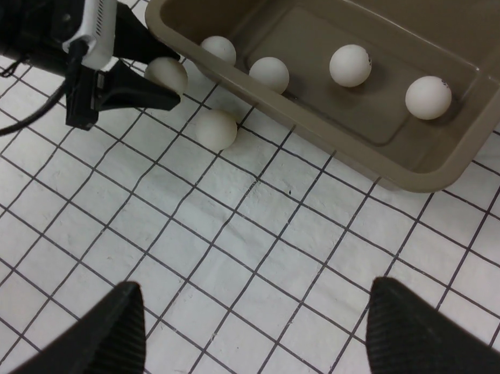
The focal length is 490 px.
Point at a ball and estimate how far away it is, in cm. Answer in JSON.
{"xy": [429, 93], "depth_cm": 45.0}
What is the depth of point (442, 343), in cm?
8.5
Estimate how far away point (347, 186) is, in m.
0.46
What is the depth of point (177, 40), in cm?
42.6
